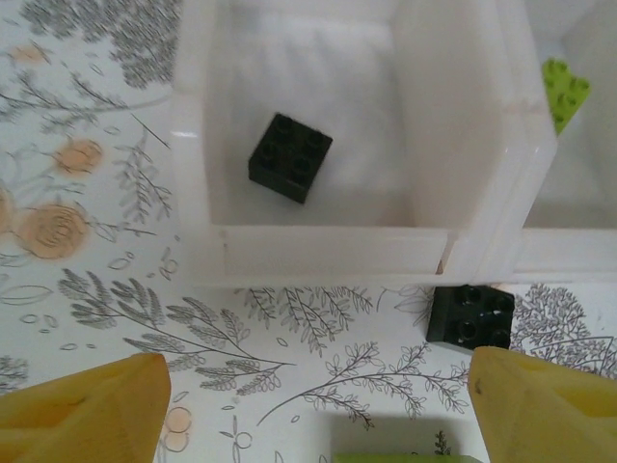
Would you mind estimating how wide the black stud brick is? Roughly is fine.
Answer:
Approx. 4 cm.
Roughly how far is the tray located at x=319, y=253 from the black stud brick located at x=469, y=315 in the actual scene? Roughly is fine.
Answer:
Approx. 8 cm.
Camera-to-tray range? Roughly is fine.
Answer:
Approx. 15 cm.
